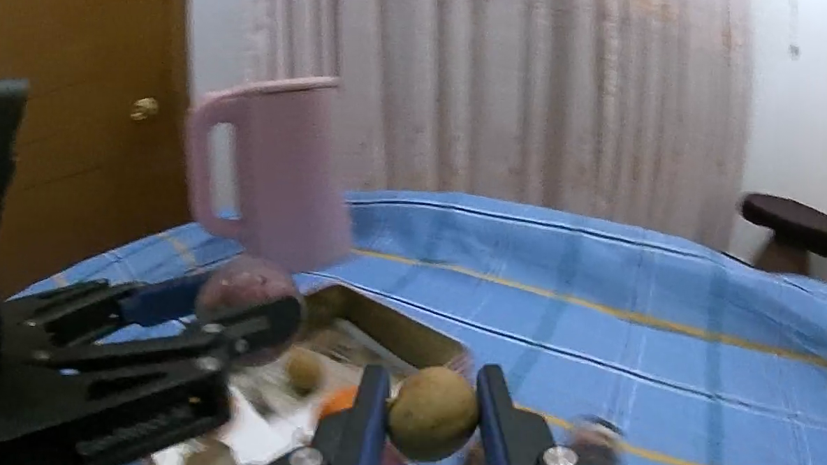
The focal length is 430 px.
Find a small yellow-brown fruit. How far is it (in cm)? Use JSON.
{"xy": [432, 415], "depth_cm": 10.3}
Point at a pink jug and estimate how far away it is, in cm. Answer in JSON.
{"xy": [292, 211], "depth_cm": 45.2}
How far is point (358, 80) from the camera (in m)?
1.02
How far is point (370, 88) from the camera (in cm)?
103.2
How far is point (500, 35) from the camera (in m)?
1.16
